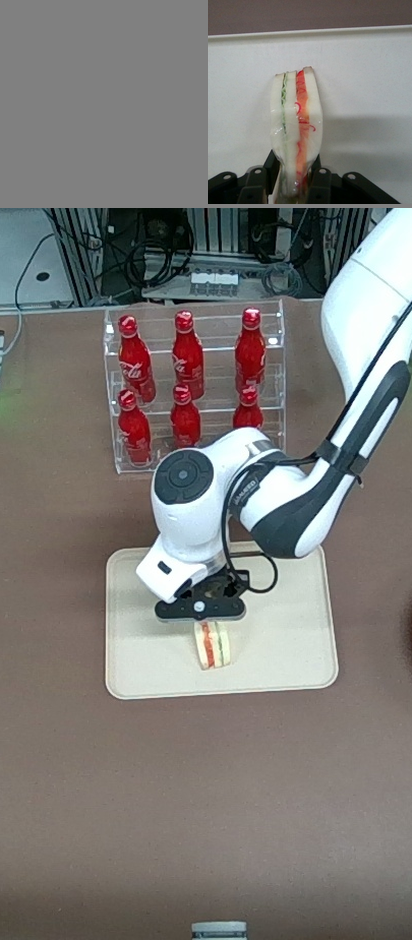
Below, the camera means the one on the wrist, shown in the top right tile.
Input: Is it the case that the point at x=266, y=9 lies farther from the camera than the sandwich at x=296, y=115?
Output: yep
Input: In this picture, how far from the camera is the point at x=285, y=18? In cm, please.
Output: 20.8
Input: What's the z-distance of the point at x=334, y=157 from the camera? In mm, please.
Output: 214
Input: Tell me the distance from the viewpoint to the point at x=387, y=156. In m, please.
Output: 0.211
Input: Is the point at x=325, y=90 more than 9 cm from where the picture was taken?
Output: yep
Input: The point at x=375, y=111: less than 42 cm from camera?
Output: yep
